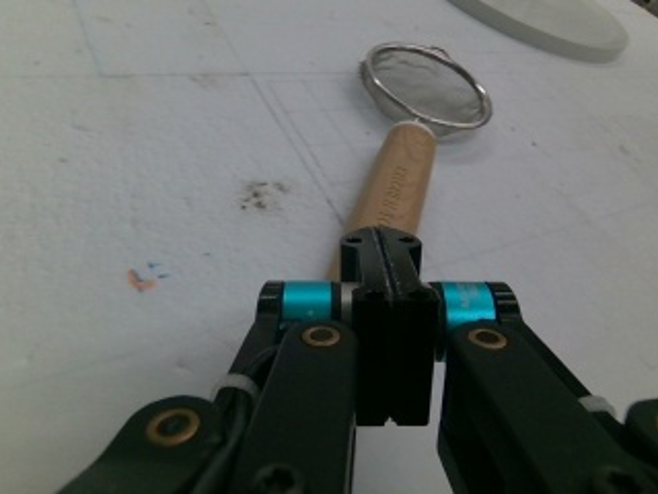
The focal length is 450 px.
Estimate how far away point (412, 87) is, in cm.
25.4
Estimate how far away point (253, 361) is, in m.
0.071
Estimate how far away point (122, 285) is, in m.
0.128
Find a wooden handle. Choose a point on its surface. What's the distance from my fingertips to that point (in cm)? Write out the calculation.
Where the fingertips would meet: pixel (371, 276), depth ≈ 11.4 cm
Wooden handle: pixel (389, 206), depth ≈ 15.9 cm
Ahead = object depth − fingertip depth = 15.9 − 11.4 = 4.5 cm
Right of the fingertips ≈ 1.0 cm
Down from the fingertips ≈ -2.2 cm
Straight-line distance = √(ahead² + right² + down²) = √(4.5² + 1.0² + (-2.2)²) = 5.1 cm
